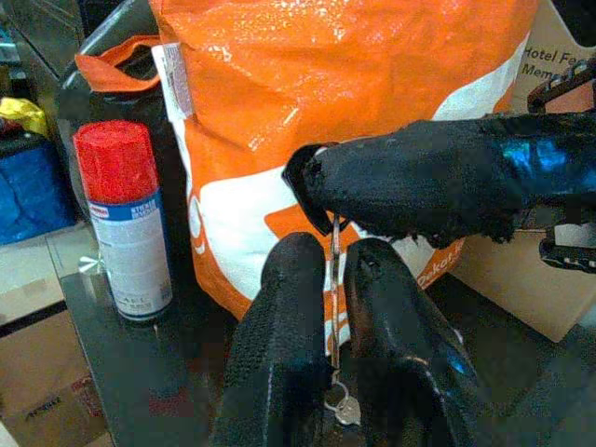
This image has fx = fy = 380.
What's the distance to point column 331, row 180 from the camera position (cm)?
8.9 centimeters.
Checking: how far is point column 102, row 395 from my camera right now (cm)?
34.2 centimeters.
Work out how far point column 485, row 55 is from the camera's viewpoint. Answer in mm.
268 millimeters.
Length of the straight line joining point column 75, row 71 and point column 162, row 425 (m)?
0.340 meters.
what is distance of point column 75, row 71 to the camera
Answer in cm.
36.2 centimeters.
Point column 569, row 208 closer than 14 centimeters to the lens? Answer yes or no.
Yes.
